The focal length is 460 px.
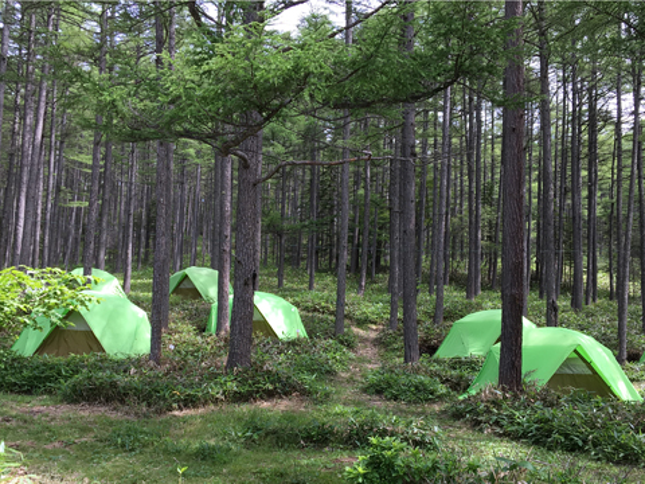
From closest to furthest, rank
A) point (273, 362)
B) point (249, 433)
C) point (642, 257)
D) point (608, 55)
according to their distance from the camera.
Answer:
point (249, 433) < point (608, 55) < point (273, 362) < point (642, 257)

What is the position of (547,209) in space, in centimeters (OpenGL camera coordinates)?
(653, 95, -1323)

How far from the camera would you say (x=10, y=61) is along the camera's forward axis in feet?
53.8

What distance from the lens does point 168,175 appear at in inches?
391

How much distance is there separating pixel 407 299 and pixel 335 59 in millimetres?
5895

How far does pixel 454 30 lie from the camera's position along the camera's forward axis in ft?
18.7

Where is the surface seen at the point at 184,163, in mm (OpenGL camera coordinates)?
(-7045, 4019, -23314)

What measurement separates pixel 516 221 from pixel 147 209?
35136 millimetres

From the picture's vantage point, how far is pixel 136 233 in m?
39.9

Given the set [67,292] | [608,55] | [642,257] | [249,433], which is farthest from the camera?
[642,257]

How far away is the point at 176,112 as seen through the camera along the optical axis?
6.19 meters

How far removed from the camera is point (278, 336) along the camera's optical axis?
42.7 feet

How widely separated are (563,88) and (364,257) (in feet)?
38.1

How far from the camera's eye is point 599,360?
805cm

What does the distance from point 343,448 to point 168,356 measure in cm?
557

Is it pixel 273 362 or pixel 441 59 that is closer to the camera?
pixel 441 59

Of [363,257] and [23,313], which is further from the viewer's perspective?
[363,257]

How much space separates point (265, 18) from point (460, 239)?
86.7ft

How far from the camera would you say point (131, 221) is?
21438 mm

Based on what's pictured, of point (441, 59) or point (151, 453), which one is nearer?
point (151, 453)

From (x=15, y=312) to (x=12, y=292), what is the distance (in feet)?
0.66

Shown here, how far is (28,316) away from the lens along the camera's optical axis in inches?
185

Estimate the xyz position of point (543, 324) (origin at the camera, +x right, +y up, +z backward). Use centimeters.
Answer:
(811, -303, -1672)
